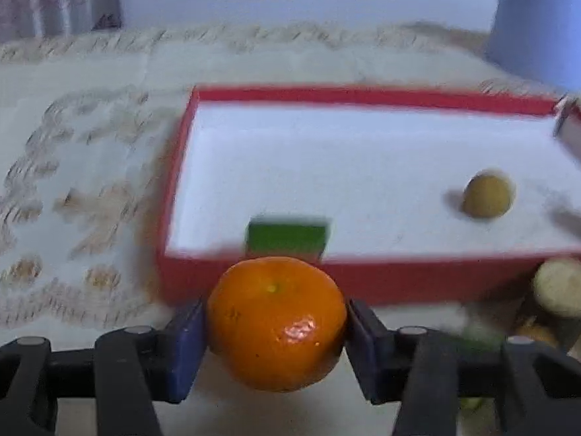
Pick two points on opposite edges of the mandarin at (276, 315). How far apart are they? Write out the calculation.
Physical size ≈ 4.1 cm
Endpoints: (276, 256), (276, 392)
Size in the image = 392 - 256 = 136 px
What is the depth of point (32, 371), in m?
0.08
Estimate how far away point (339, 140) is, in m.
0.35
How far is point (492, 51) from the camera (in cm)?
56.6
